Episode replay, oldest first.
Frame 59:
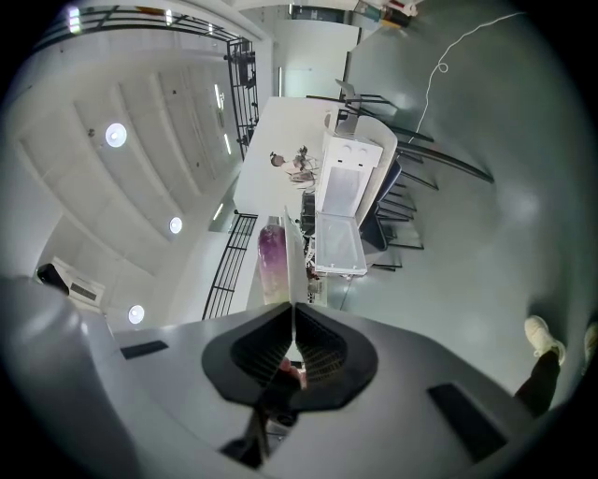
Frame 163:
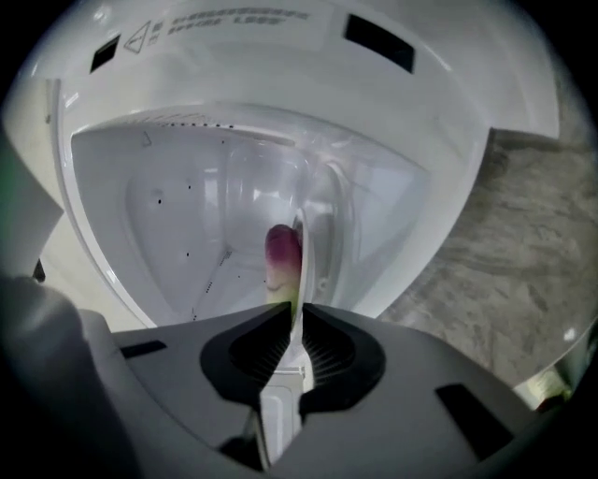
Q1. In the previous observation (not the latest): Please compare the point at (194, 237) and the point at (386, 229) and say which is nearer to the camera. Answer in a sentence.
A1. Weighing the point at (194, 237) against the point at (386, 229) for camera distance, the nearer is the point at (386, 229).

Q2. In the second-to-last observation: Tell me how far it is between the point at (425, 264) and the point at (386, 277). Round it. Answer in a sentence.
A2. Between the point at (425, 264) and the point at (386, 277), the distance is 0.6 meters.

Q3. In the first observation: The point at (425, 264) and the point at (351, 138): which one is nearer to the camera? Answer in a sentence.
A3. Comparing the point at (425, 264) and the point at (351, 138), the smaller distance from the camera belongs to the point at (351, 138).

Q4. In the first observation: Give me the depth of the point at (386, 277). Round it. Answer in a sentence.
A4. The point at (386, 277) appears at a camera distance of 1.5 meters.

